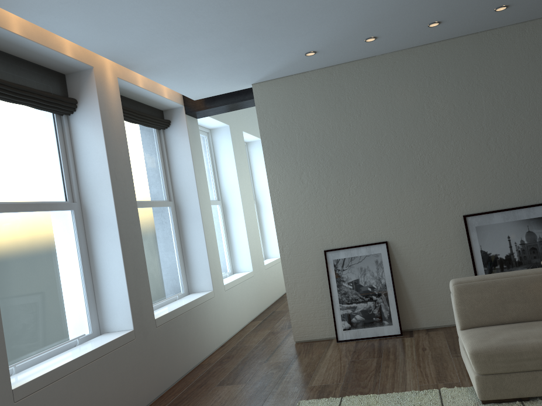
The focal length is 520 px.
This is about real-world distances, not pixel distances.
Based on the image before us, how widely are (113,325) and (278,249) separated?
18.8 ft

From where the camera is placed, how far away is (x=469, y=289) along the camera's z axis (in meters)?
3.93

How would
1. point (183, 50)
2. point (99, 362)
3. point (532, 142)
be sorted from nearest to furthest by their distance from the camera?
1. point (99, 362)
2. point (183, 50)
3. point (532, 142)

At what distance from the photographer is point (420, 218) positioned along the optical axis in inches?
218

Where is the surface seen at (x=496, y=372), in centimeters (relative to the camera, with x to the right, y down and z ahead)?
(144, 109, 329)

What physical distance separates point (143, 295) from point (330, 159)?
8.10 ft

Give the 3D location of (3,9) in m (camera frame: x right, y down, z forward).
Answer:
(-1.83, -1.33, 3.57)

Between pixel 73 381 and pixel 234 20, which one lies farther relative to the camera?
pixel 234 20

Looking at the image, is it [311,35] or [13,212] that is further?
[311,35]

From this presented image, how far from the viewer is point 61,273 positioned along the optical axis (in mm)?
4219

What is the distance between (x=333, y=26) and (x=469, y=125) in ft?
6.28

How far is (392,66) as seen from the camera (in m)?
5.58

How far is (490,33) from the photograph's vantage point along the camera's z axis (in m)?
5.34

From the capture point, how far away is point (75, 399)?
3.62m

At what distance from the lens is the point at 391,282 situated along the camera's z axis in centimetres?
552

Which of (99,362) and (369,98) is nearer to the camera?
(99,362)

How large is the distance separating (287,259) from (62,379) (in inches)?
114

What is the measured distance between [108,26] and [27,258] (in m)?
1.81

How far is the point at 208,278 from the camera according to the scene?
21.1 feet

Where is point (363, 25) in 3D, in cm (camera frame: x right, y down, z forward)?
(83, -159, 461)

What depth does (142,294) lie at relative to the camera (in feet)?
15.5

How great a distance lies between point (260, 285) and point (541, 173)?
458cm

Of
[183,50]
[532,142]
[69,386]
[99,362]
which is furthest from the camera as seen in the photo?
[532,142]
